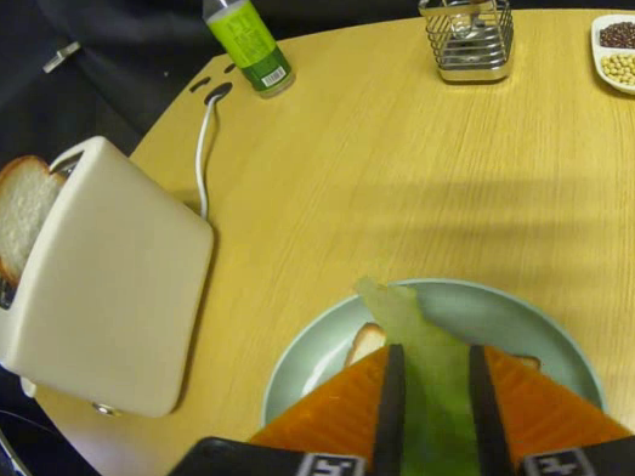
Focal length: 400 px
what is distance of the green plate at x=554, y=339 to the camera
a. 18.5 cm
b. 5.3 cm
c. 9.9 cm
a

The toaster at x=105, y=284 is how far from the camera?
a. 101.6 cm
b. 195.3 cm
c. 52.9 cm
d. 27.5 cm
d

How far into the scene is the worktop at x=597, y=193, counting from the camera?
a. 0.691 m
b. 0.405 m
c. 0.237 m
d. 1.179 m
c

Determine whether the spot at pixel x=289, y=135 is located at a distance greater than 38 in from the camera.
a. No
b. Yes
a

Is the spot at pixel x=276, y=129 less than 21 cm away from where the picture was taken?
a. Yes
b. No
b

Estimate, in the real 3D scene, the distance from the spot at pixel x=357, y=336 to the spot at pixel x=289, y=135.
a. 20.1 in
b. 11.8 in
b

